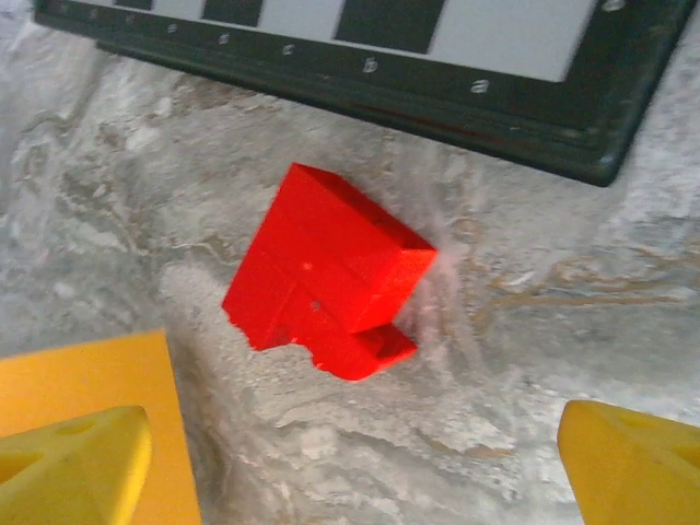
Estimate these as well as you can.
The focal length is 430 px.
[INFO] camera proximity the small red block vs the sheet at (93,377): the small red block
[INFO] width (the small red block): 6.9 cm
